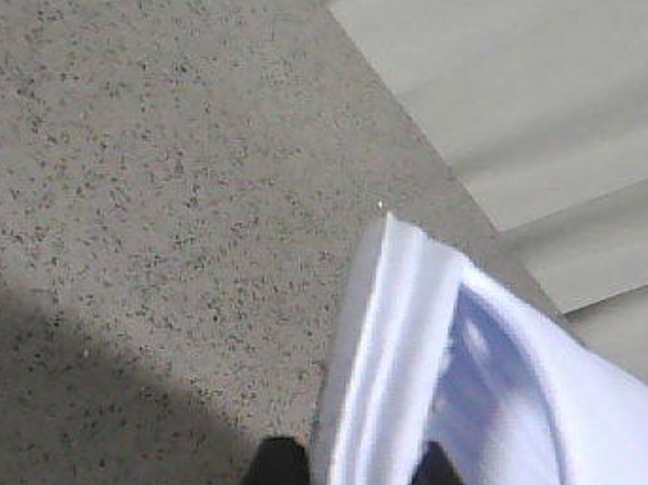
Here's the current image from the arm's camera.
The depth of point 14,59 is 33.8 cm.
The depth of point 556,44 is 62.2 cm.
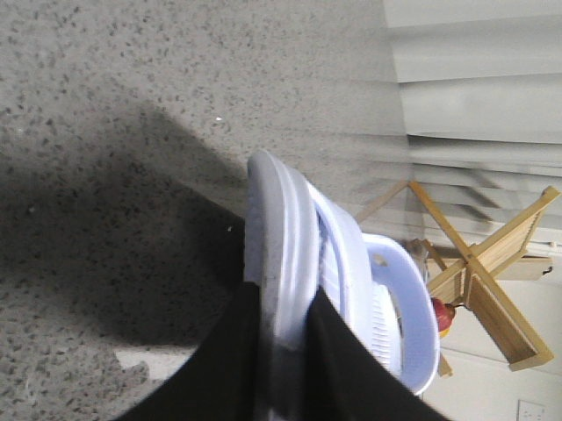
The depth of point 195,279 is 22.6 cm.
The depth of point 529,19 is 51.8 cm.
